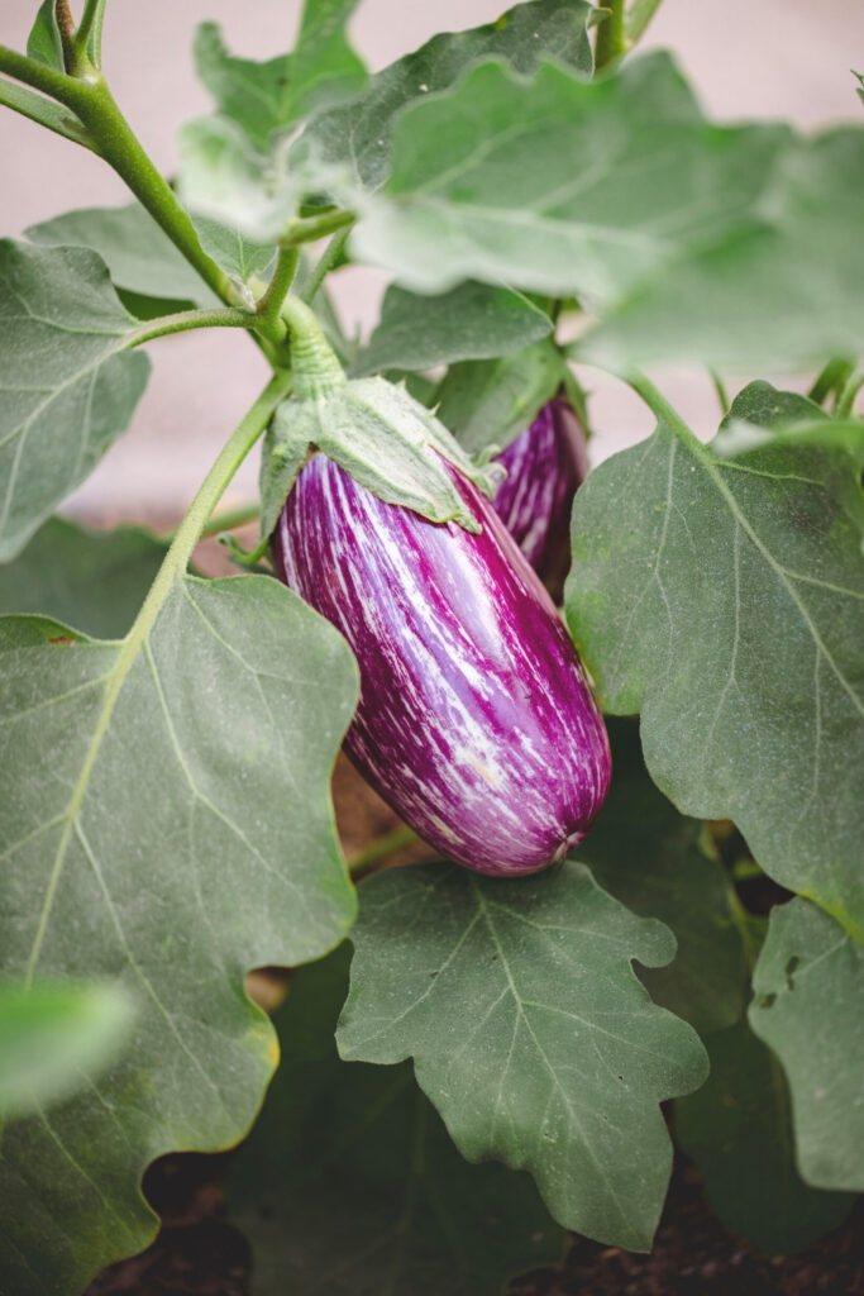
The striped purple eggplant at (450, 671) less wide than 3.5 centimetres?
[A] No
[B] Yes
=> A
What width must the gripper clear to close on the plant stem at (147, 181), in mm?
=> 9 millimetres
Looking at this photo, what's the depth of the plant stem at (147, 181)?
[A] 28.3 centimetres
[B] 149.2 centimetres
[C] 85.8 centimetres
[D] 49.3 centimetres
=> D
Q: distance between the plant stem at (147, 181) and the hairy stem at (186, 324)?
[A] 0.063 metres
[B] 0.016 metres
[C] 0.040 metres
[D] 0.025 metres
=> C
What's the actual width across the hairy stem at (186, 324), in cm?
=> 0.6 centimetres
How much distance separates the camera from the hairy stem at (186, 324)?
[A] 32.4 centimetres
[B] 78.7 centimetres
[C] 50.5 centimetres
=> C
